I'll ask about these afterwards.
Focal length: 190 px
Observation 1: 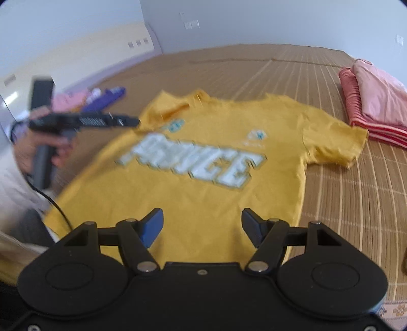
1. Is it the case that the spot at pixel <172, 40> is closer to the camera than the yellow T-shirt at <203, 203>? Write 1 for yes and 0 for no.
0
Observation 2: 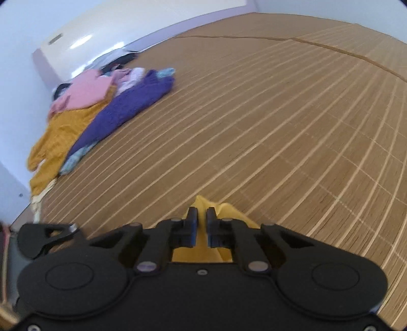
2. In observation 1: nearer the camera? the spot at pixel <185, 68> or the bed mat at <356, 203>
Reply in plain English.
Checking the spot at pixel <185, 68> against the bed mat at <356, 203>, the one with less depth is the bed mat at <356, 203>.
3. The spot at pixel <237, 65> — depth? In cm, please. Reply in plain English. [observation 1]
The distance from the camera to the spot at pixel <237, 65> is 69.3 centimeters.
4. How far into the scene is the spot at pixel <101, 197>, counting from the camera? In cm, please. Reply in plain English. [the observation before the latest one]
From where the picture was taken, the spot at pixel <101, 197> is about 25.0 centimeters away.
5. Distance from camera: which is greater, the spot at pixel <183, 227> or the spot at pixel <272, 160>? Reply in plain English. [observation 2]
From the camera's viewpoint, the farther of the spot at pixel <183, 227> and the spot at pixel <272, 160> is the spot at pixel <272, 160>.
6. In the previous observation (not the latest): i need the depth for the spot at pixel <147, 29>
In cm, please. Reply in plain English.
Measured from the camera, the spot at pixel <147, 29> is 167.8 centimeters away.
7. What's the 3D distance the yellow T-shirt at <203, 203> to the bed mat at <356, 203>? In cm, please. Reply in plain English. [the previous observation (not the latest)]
Taking depth into account, the yellow T-shirt at <203, 203> and the bed mat at <356, 203> are 17.8 centimeters apart.
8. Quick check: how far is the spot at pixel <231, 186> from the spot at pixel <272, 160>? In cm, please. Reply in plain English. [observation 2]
The distance from the spot at pixel <231, 186> to the spot at pixel <272, 160> is 5.8 centimeters.
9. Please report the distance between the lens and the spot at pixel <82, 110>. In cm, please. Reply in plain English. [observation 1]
The photo places the spot at pixel <82, 110> at a depth of 56.9 centimeters.
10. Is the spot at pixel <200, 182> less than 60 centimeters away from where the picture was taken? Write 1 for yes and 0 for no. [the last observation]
1
